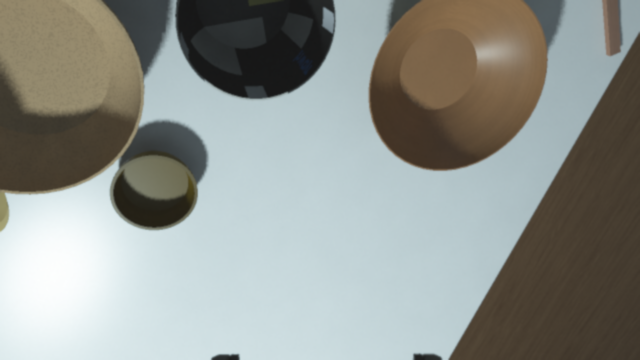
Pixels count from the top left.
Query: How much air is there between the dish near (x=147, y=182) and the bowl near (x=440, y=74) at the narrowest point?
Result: 4.9 inches
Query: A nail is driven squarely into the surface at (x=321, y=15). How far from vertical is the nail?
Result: 85 degrees
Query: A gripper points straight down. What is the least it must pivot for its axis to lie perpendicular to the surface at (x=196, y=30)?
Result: 72 degrees
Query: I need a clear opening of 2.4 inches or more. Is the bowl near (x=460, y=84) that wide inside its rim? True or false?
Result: true
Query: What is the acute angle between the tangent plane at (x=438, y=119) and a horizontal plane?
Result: 39 degrees
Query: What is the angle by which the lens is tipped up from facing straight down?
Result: 30 degrees
